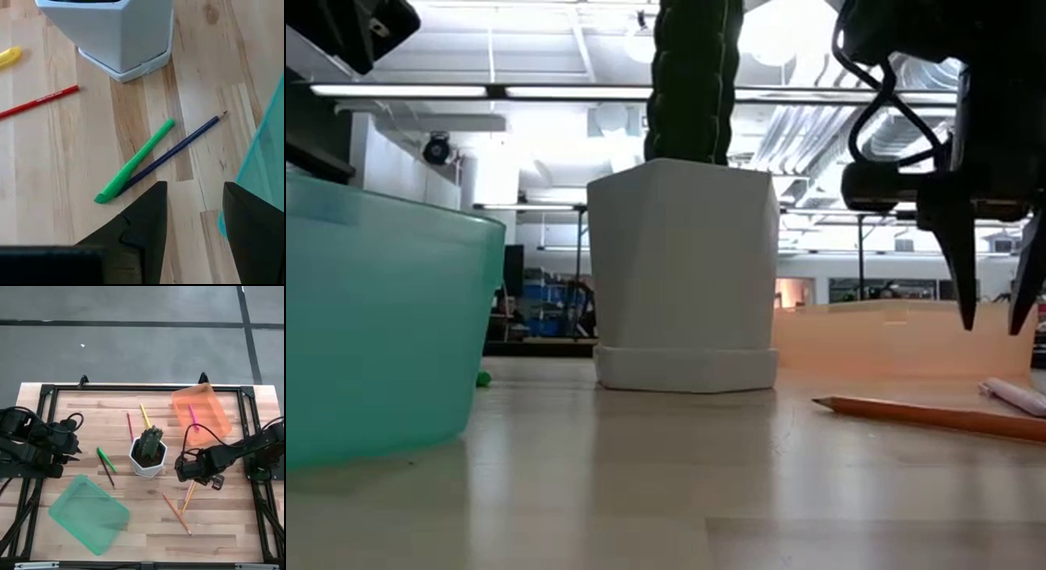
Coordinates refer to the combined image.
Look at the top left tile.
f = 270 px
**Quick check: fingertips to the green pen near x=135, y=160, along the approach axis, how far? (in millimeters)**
About 202 millimeters along the axis.

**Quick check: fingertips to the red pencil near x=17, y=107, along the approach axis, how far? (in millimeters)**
About 249 millimeters along the axis.

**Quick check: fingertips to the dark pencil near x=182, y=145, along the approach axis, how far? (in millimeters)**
About 214 millimeters along the axis.

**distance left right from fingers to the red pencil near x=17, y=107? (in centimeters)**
22.1 centimeters left, roughly.

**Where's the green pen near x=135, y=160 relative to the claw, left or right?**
Pretty sure it's left.

